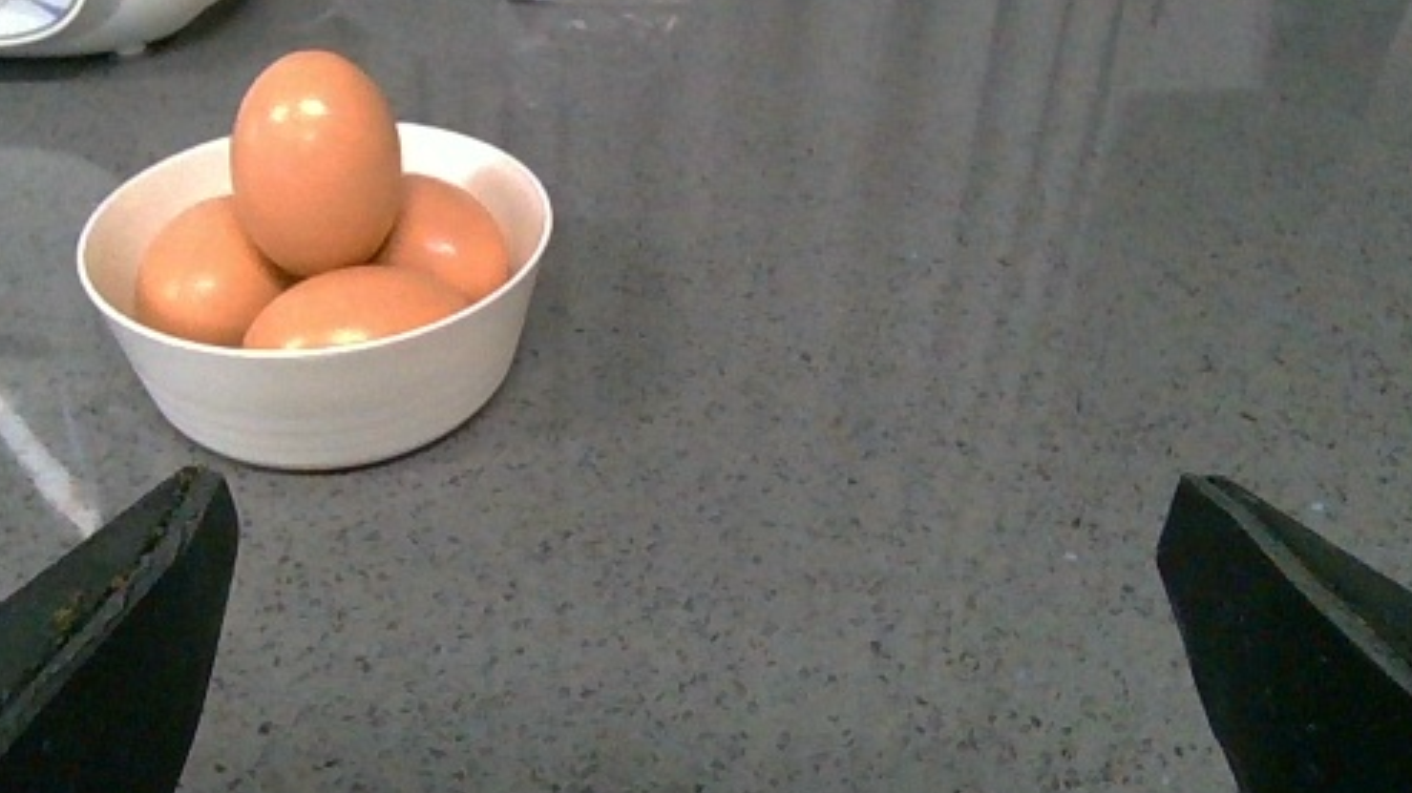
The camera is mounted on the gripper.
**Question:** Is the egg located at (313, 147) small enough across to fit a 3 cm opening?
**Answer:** no

